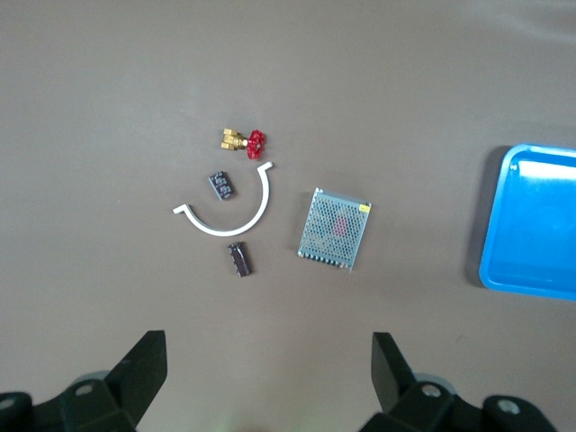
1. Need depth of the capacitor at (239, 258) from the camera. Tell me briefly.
Roughly 64.4 cm from the viewpoint.
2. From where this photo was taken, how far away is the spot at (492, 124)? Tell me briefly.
I'd estimate 62.0 cm.
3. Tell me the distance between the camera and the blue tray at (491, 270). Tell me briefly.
Approximately 65.1 cm.
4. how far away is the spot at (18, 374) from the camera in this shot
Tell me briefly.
It's 70.9 cm away.
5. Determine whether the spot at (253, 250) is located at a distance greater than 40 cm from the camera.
Yes.
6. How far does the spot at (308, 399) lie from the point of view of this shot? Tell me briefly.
Around 69.9 cm.
